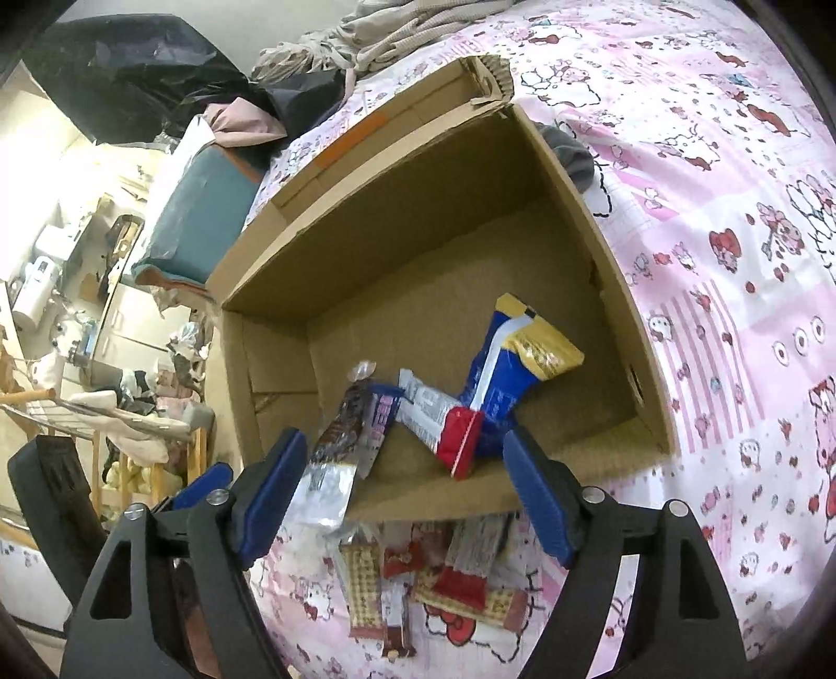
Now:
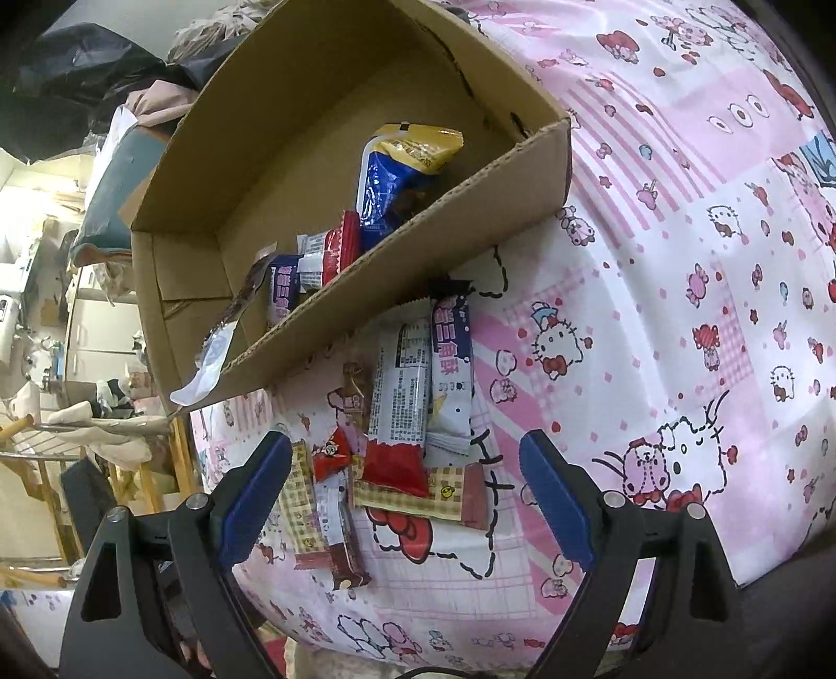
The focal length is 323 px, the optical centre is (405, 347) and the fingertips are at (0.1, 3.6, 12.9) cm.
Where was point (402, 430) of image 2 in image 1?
[475, 565]
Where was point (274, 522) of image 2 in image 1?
[325, 589]
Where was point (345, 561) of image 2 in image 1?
[399, 638]
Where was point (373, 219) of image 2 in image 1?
[494, 415]
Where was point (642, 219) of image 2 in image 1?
[692, 443]
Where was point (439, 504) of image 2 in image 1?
[490, 614]
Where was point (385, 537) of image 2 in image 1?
[435, 625]
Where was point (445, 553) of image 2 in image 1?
[481, 643]
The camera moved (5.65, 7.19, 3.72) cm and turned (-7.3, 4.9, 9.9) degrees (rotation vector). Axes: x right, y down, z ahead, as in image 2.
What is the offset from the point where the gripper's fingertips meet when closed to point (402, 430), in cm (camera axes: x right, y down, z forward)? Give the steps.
Same point in image 1: (475, 565)
Lens distortion: too large to triangulate
Depth by eye ≈ 16.2 cm
Right of the camera = (x - centre x) * depth / focal length = (402 - 405) * 16.2 / 323 = -0.2 cm
Down from the camera = (y - centre y) * depth / focal length = (430 - 347) * 16.2 / 323 = 4.2 cm
From the fingertips = (right, down, depth) - fingertips = (-0.2, 4.2, 16.2) - (0.1, 3.6, 12.9) = (-0.3, 0.6, 3.3) cm
Between the fingers? no
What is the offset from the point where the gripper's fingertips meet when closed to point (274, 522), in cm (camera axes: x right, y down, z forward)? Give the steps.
Same point in image 1: (325, 589)
Lens distortion: too large to triangulate
Depth by eye ≈ 25.0 cm
Right of the camera ≈ -12.1 cm
Down from the camera ≈ 16.3 cm
From the fingertips = (right, down, depth) - fingertips = (-12.1, 16.3, 25.0) - (0.1, 3.6, 12.9) = (-12.2, 12.7, 12.1) cm
Between the fingers? no
